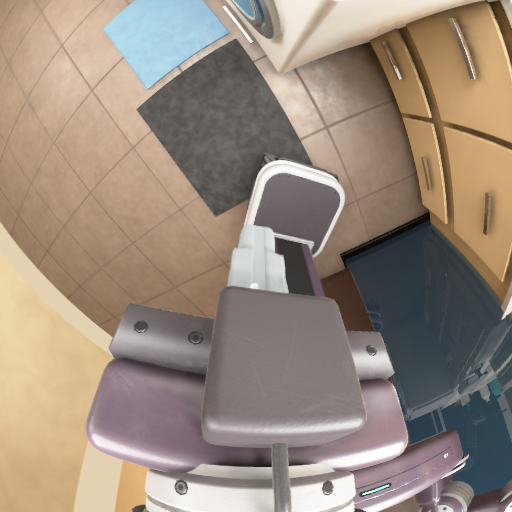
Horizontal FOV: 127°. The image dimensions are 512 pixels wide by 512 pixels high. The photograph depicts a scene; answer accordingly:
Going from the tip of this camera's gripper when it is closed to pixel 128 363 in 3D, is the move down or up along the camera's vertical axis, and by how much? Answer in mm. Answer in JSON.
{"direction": "down", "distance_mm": 39}

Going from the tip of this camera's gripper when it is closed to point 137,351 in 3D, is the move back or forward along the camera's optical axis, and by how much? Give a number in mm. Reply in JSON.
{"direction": "back", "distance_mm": 101}

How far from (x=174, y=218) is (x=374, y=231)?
4.011ft

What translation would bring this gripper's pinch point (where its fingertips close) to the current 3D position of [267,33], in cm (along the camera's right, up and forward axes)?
(3.4, 63.2, 29.0)

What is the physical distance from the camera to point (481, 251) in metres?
0.645

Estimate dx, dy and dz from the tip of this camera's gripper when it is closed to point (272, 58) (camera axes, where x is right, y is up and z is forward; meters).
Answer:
(0.069, 0.812, 0.559)

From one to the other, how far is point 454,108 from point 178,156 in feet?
3.996

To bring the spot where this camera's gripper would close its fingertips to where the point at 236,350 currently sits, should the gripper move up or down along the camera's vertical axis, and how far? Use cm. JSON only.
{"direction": "down", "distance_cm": 2.7}

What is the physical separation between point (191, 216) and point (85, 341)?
2326mm

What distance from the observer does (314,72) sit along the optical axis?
81.6 cm

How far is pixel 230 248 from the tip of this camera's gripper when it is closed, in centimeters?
126.5

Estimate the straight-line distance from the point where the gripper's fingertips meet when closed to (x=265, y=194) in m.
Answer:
0.820

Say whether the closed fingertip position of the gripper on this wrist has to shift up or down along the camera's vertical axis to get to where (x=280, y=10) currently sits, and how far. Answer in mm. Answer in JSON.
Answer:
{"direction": "up", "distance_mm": 522}

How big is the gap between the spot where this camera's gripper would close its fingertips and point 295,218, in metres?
0.883

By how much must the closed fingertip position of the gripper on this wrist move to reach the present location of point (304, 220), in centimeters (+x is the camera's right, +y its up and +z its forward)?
(21.8, 15.0, 85.7)

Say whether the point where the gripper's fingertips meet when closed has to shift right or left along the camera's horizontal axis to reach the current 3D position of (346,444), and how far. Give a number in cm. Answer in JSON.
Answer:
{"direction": "right", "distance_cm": 2.5}

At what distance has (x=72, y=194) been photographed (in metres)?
1.165

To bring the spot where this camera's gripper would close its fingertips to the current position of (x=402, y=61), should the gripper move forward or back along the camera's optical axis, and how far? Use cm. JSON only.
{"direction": "forward", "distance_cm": 38.3}

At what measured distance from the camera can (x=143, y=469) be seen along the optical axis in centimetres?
97.5

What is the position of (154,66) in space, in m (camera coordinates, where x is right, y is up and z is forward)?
(-0.486, 0.907, 0.772)
